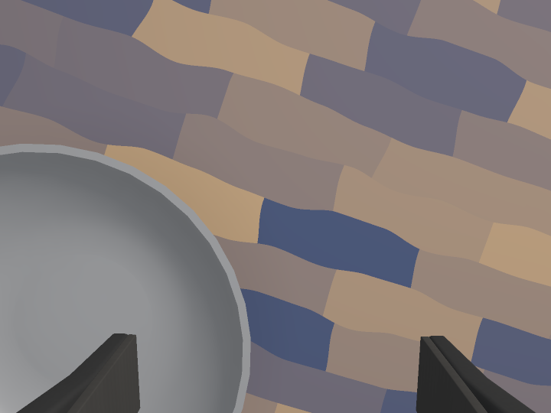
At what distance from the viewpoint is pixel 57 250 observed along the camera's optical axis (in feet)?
0.598

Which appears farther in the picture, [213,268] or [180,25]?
[180,25]

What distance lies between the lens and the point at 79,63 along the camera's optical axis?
0.183 meters

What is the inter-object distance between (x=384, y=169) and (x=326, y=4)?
8.3 cm

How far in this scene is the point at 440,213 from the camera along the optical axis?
0.641ft

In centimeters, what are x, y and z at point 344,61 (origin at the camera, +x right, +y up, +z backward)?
(3.3, 6.9, -19.0)

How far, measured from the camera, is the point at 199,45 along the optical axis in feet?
0.610

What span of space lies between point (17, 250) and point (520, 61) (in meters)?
0.252

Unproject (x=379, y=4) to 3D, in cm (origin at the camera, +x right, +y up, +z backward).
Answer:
(5.0, 9.6, -19.0)

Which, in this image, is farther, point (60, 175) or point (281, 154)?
point (281, 154)

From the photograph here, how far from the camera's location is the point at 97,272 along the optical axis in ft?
0.603

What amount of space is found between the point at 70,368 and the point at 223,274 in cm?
9.4

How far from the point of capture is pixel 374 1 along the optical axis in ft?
0.622

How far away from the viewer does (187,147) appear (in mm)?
188

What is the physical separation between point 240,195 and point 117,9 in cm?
10.2

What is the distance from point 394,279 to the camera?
196mm

